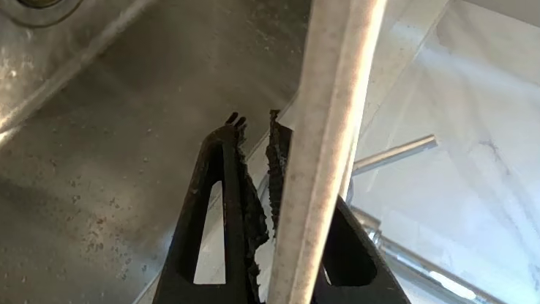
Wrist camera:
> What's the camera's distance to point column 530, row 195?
approximately 52 centimetres
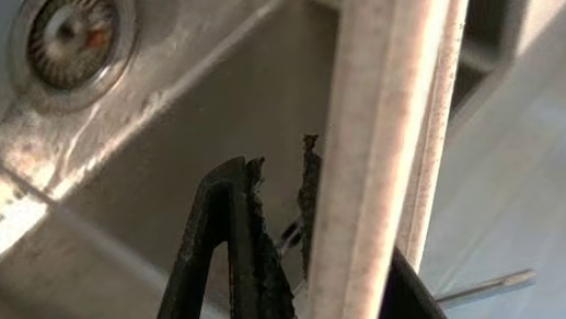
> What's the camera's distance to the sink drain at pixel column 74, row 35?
approximately 50 centimetres
